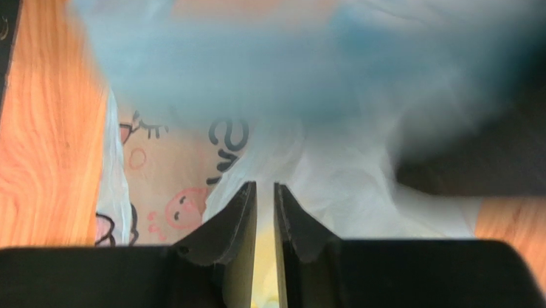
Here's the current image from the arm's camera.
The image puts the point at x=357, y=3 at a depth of 26.1 cm.
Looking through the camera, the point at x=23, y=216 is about 21.0 cm away.
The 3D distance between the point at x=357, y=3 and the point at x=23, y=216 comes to 29.5 cm.
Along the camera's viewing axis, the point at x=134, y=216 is 23.4 cm out.
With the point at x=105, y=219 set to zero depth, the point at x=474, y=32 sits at 5.5 cm.
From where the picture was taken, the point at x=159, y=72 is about 22.8 cm away.
